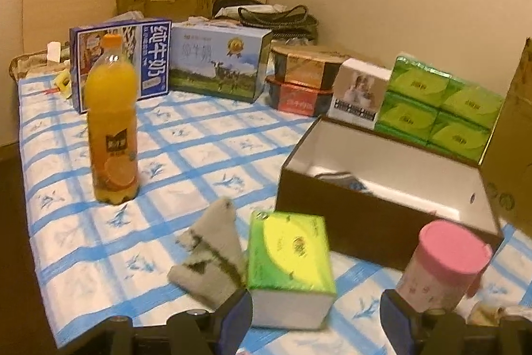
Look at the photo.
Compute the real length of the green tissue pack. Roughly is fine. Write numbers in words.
Fifteen centimetres
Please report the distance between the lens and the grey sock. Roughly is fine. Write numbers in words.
Forty-one centimetres
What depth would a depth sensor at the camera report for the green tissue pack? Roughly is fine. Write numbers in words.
Forty-one centimetres
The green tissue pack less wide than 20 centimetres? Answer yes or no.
Yes
